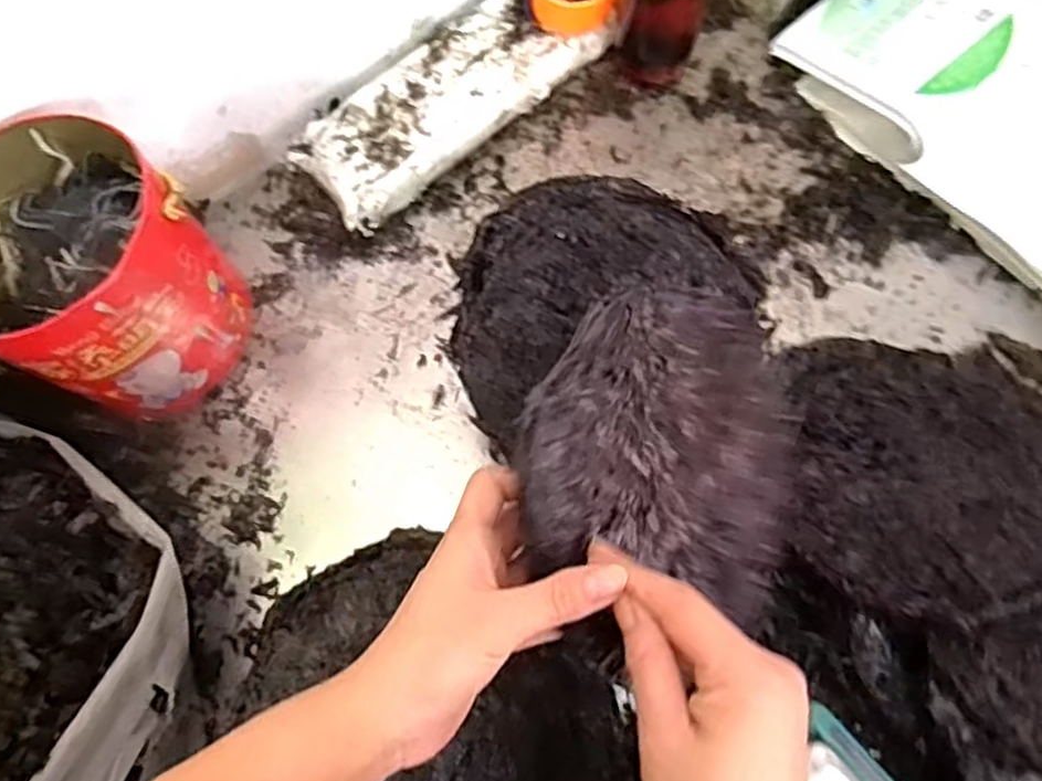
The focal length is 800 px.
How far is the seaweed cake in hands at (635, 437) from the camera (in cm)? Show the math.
Opposite edges: (733, 299), (733, 622)
Physical span ≈ 16.5 cm
Span in the image = 622 - 299 = 323 px
Depth = focal length × physical span / span in the image = 800 × 16.5 / 323 = 40.9 cm
